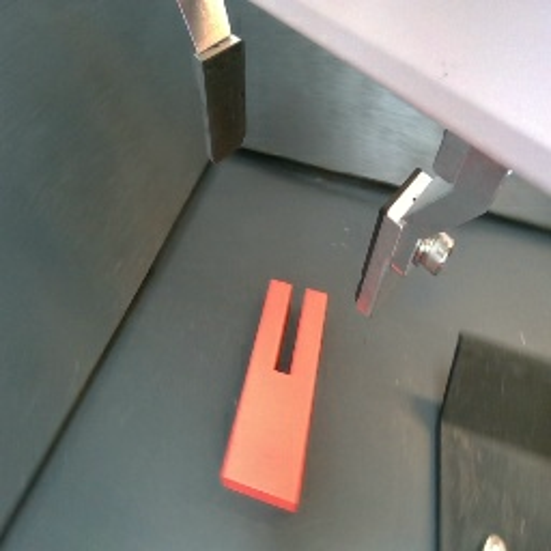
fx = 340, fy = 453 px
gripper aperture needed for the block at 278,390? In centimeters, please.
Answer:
A grasp on the block at 278,390 requires a jaw opening of about 4.0 centimeters.
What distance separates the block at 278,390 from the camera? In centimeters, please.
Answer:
The block at 278,390 lies at roughly 19.3 centimeters from the camera.
